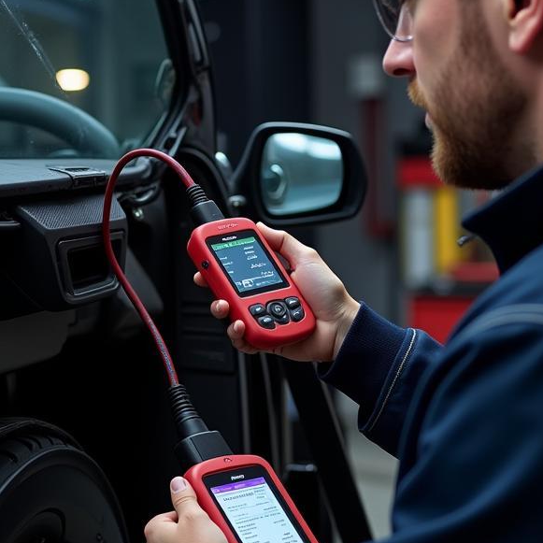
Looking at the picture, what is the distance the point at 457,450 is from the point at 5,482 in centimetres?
55

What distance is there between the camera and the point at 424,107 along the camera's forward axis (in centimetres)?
100

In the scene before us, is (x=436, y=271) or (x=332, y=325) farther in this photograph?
(x=436, y=271)

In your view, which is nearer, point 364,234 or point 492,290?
point 492,290

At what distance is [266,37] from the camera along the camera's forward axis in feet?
18.9

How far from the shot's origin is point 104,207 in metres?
1.21

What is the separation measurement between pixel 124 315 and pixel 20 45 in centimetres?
40

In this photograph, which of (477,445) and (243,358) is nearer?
(477,445)

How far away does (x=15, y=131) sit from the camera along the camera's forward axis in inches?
55.3

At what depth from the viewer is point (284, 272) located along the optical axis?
1270 mm

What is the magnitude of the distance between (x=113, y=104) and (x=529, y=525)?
136 cm

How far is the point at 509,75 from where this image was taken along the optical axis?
87cm

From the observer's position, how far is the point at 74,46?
159 cm

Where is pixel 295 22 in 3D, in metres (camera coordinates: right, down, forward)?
(0.15, -1.51, 6.09)

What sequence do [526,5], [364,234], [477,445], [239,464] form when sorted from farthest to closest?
[364,234] → [239,464] → [526,5] → [477,445]

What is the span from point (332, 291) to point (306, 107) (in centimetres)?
497

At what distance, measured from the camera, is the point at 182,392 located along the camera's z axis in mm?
1178

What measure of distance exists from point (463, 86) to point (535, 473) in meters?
0.39

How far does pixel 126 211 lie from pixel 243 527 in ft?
1.79

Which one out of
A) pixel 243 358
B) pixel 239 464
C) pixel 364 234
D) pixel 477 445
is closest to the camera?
pixel 477 445

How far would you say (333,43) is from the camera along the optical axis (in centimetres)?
645

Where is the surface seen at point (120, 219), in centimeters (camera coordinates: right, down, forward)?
(-19, -7, 126)

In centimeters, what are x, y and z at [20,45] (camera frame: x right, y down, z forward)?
(-35, -31, 139)
